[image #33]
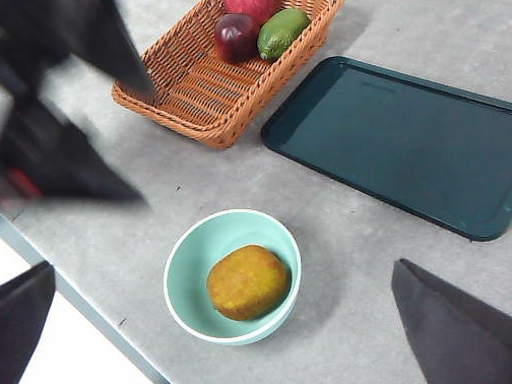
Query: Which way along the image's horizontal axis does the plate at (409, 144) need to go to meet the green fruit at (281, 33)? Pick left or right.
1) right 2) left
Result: 2)
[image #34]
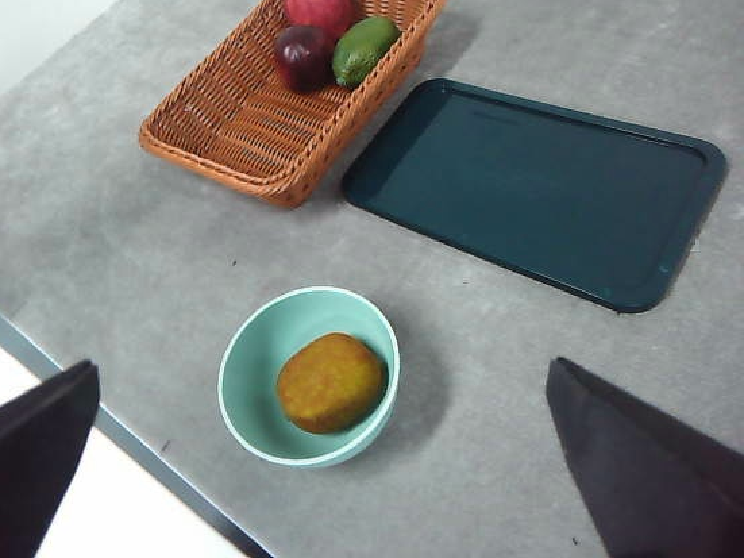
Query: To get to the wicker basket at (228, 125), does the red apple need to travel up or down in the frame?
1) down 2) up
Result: 1)
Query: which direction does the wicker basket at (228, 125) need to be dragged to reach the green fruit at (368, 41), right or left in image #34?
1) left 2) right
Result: 2)
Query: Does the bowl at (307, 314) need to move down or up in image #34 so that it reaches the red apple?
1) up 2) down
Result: 1)
